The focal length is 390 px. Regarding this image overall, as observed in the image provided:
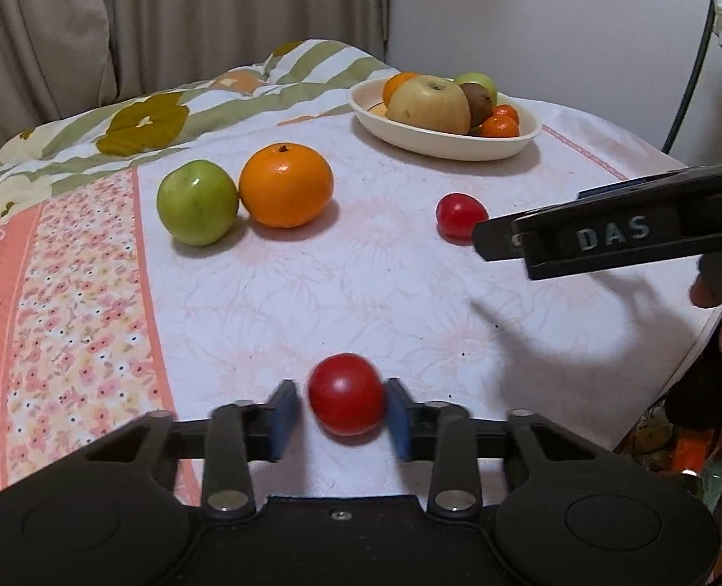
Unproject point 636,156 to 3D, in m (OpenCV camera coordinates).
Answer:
(0.316, -0.157, 0.338)

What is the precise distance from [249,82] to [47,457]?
115.1 cm

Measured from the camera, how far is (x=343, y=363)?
144 mm

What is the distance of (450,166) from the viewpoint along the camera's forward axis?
1.033 ft

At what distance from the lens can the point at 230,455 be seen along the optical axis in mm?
76

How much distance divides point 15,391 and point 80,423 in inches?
2.36

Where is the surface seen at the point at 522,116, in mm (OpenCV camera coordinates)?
(176, -190, 360)

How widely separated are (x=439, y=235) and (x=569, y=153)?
25.1cm

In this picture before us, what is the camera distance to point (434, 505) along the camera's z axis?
0.06 m

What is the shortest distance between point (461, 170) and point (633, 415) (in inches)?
9.23

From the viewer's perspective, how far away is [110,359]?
0.557 feet

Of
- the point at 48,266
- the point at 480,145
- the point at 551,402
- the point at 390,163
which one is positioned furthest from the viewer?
the point at 390,163

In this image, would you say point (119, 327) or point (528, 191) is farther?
point (528, 191)

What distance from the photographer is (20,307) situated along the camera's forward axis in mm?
189

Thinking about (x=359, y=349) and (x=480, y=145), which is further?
(x=480, y=145)

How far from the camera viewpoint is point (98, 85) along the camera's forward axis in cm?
84.2

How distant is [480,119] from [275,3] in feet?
3.99

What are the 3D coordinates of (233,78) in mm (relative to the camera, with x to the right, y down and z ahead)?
(-380, -658, 1002)

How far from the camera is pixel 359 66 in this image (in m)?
0.99

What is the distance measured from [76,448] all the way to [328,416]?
0.12 metres

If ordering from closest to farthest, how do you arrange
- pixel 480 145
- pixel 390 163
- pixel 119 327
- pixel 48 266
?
pixel 119 327
pixel 48 266
pixel 480 145
pixel 390 163

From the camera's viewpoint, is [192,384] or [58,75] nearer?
[192,384]

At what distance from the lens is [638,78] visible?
1.970 ft
